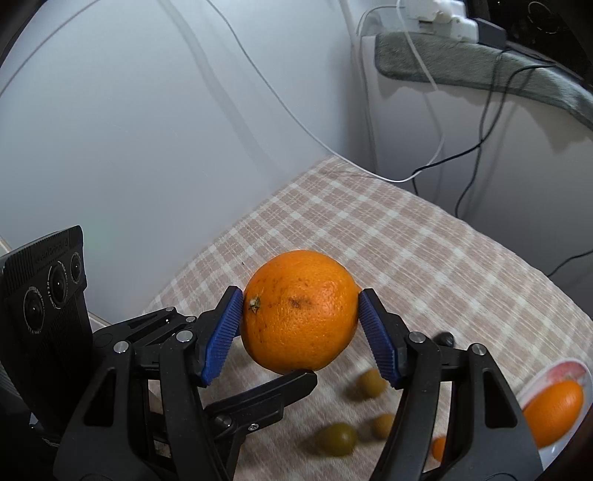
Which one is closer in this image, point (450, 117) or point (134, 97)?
point (134, 97)

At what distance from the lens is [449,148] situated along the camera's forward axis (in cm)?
30.8

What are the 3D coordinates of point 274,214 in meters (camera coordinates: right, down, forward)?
(-0.034, -0.027, 0.319)

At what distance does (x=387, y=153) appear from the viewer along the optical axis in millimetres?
440

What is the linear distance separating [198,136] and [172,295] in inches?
8.42

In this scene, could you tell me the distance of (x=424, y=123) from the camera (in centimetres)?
31.8

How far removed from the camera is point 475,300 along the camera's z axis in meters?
0.167

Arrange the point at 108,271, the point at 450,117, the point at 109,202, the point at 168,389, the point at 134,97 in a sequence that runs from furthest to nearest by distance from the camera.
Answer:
the point at 450,117, the point at 108,271, the point at 109,202, the point at 134,97, the point at 168,389

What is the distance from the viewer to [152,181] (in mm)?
229

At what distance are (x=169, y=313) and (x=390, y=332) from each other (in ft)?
0.475

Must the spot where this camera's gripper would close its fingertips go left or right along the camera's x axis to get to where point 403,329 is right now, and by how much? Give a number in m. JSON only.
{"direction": "right", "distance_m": 0.042}

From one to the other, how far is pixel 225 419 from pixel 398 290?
18.9 centimetres

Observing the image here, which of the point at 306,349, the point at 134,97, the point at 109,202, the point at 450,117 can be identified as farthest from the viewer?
the point at 450,117

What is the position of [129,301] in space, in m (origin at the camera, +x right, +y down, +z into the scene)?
(-0.260, 0.105, 0.269)

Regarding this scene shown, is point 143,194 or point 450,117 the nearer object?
point 143,194

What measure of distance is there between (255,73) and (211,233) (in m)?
0.235

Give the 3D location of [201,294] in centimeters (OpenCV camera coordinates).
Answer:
(-12.2, 7.7, 26.3)

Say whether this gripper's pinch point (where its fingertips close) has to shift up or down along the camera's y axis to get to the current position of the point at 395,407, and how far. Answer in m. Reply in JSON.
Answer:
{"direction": "down", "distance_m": 0.109}

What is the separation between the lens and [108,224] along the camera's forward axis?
0.688 feet

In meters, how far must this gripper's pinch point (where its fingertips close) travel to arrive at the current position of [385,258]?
0.136

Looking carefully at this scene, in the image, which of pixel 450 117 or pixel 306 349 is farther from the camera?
pixel 450 117

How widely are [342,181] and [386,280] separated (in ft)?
0.552

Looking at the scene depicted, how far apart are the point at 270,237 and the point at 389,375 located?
0.805 feet

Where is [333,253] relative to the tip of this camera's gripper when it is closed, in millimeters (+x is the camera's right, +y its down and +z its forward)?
(38, -14, 124)

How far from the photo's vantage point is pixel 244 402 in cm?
7.0

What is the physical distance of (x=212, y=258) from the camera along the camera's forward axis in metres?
0.299

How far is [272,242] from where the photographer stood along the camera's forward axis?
0.950 feet
